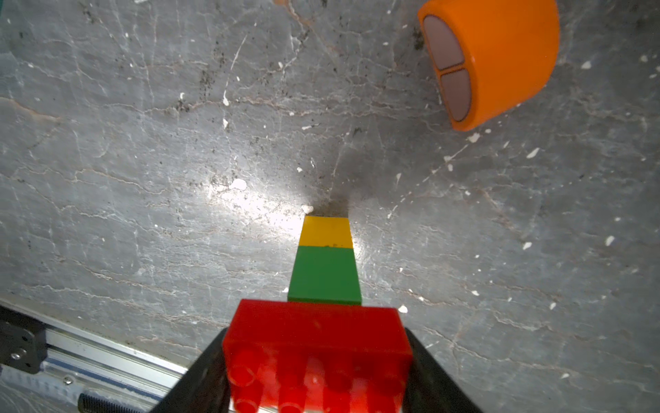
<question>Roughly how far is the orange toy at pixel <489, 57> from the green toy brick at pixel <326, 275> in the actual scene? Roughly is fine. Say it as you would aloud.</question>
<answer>eleven centimetres</answer>
